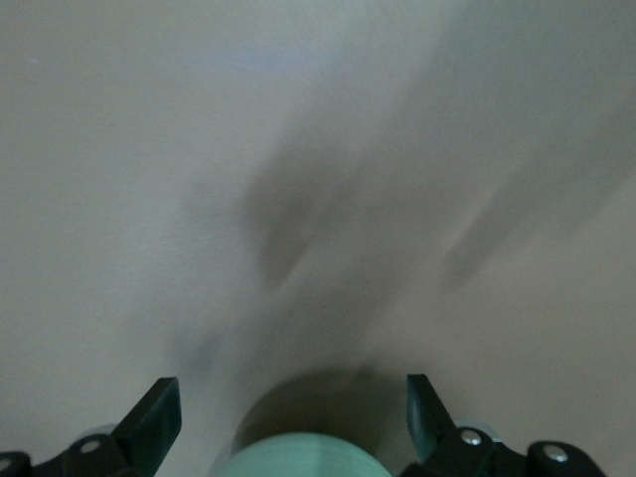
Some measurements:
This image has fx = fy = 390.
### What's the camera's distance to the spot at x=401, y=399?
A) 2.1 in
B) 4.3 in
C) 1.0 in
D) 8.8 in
D

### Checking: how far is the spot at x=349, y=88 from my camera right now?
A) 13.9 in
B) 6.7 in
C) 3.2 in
B

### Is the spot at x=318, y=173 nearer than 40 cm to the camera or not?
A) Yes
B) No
A

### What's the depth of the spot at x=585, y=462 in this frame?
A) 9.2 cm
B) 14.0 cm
A

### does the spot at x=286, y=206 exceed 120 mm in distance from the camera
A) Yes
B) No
A

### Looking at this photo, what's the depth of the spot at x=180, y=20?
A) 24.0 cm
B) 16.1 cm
B

